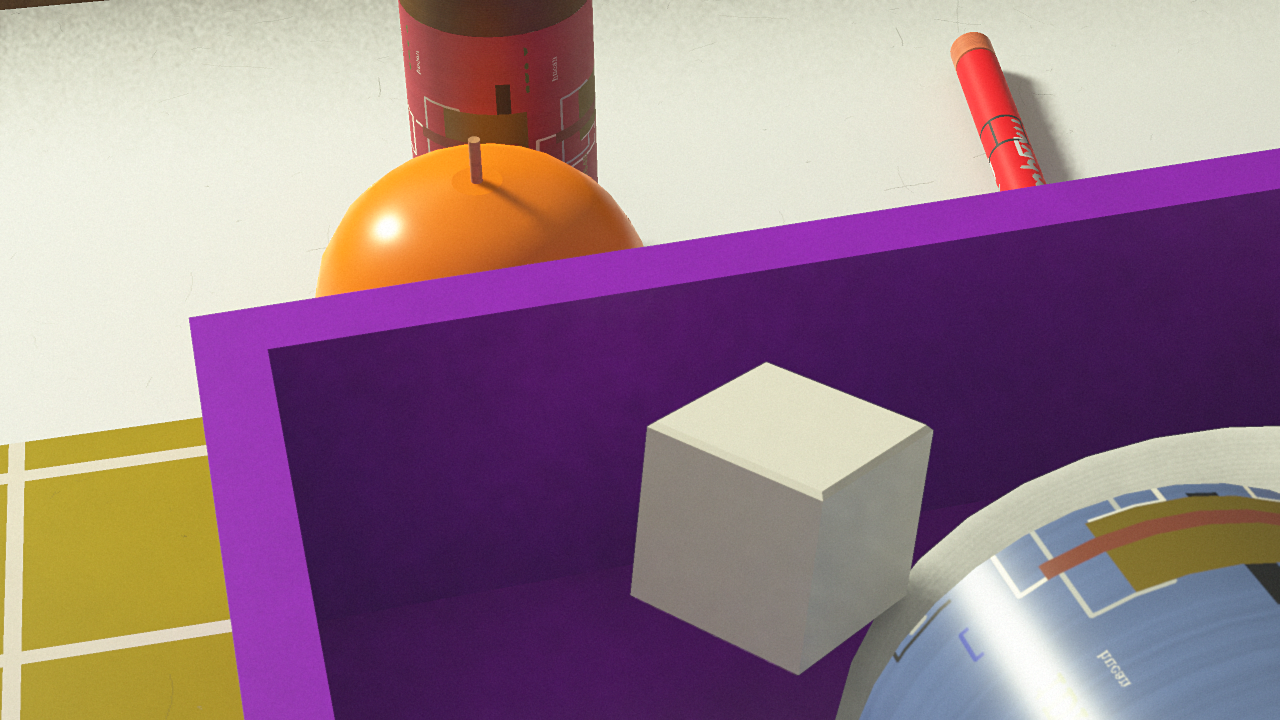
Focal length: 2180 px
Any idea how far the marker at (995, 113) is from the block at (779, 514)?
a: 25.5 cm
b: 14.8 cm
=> a
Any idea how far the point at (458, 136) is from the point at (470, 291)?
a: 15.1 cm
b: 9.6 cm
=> b
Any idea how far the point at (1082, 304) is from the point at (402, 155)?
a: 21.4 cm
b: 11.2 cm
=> a
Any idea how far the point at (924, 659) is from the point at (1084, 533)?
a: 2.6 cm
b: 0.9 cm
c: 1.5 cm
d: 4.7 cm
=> a
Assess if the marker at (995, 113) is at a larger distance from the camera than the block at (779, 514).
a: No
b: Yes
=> b
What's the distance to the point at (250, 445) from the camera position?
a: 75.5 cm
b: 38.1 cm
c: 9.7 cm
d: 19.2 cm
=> b
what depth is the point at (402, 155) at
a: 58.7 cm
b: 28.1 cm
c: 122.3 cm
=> a
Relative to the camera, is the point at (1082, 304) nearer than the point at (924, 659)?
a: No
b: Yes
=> a
